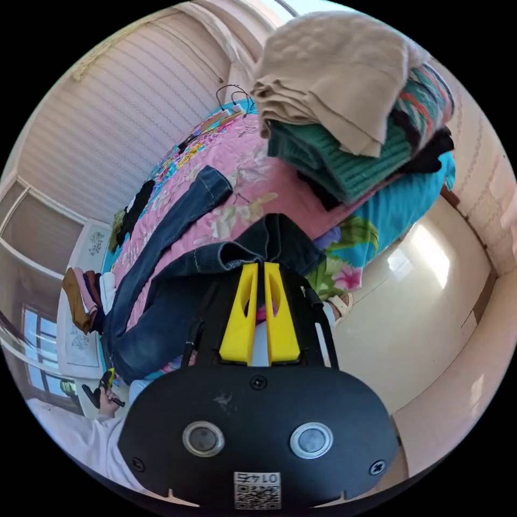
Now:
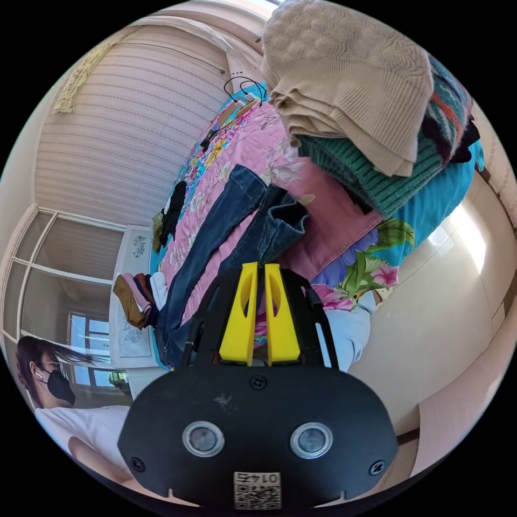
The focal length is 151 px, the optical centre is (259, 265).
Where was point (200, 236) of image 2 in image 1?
[156, 234]
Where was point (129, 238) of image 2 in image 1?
[88, 233]
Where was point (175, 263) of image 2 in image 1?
[127, 263]
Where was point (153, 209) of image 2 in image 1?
[117, 206]
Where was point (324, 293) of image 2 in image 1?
hidden
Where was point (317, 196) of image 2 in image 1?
[280, 194]
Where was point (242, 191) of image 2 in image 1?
[205, 190]
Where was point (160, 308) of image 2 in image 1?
[106, 313]
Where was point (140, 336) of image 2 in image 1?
[87, 343]
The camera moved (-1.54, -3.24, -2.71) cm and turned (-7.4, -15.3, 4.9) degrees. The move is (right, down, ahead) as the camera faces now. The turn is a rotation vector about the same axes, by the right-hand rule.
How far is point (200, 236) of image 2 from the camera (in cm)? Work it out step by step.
Match in image 1: (156, 234)
Lens distortion: too large to triangulate
Depth ≈ 52.2 cm
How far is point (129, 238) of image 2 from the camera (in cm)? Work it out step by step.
Match in image 1: (88, 233)
Lens distortion: too large to triangulate
Depth ≈ 145.2 cm
